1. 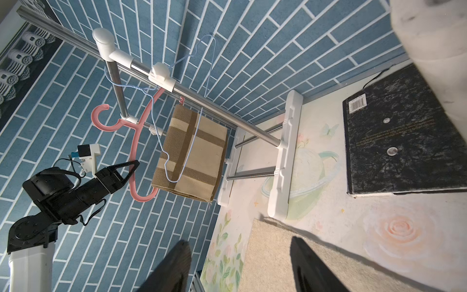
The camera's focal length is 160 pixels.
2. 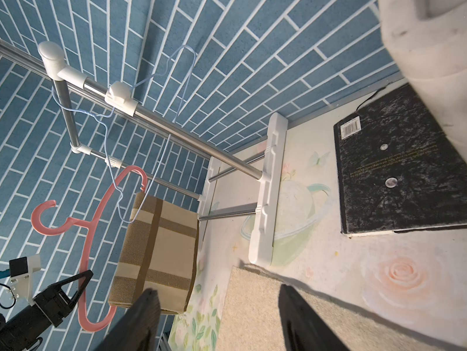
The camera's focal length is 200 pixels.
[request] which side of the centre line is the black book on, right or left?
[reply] right
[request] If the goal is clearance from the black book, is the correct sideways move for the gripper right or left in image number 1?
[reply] left
